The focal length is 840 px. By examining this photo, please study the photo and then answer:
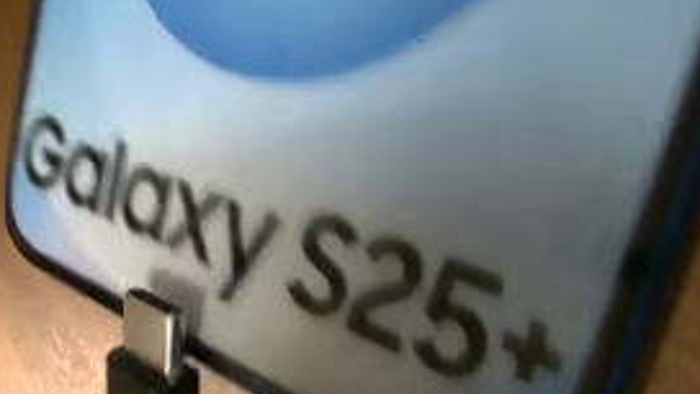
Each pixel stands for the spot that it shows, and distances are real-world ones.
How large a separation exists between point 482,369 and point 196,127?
0.04 metres

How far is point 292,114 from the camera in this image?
0.07 meters

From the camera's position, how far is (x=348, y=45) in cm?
7.3

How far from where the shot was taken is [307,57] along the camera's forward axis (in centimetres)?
7.5

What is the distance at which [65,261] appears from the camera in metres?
0.09

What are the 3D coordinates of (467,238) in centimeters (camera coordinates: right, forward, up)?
(0.8, 6.6, -0.3)

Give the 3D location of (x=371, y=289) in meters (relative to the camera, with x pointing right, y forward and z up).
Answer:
(0.001, 0.070, -0.008)

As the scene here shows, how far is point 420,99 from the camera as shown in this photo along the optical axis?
2.72 inches

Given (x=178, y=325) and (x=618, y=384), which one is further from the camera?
(x=178, y=325)

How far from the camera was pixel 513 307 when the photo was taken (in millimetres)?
64

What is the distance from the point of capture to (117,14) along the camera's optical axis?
8.9 cm

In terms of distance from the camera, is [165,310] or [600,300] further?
[165,310]

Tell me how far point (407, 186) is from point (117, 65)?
0.04m

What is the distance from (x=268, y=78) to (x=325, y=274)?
19 millimetres

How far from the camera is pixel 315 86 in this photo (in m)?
0.07

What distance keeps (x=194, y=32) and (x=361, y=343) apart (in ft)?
0.12

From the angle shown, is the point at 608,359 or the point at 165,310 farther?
the point at 165,310

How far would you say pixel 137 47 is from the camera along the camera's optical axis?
87 millimetres

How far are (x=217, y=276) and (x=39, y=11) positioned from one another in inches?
1.70

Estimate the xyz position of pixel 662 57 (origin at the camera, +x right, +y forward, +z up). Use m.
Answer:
(0.020, 0.061, 0.009)
